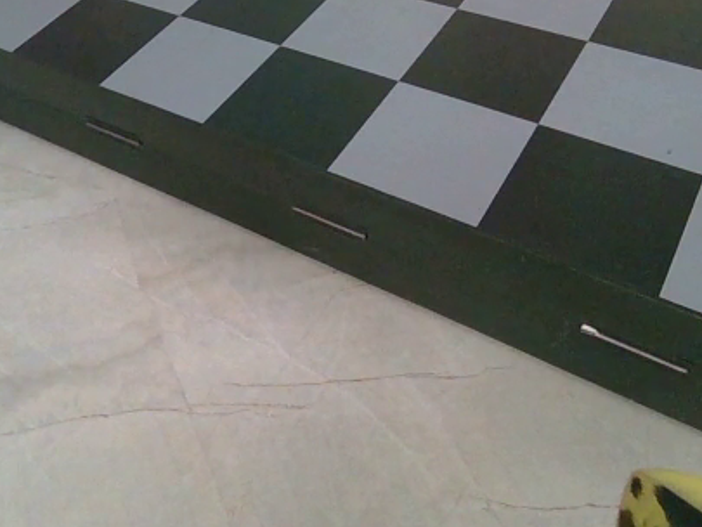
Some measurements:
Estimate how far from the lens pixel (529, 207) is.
Close to 16.5 centimetres.
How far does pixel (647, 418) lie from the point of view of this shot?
It's 17.5 centimetres away.
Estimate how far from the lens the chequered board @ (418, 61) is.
Roughly 20.0 centimetres from the viewpoint.
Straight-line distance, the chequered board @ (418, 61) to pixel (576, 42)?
About 4.6 centimetres, straight-line.
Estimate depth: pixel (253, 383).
Roughly 18.0 centimetres from the viewpoint.
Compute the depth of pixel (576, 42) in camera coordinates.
Maybe 20.3 centimetres.
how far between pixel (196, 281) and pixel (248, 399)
4.3 centimetres or so.
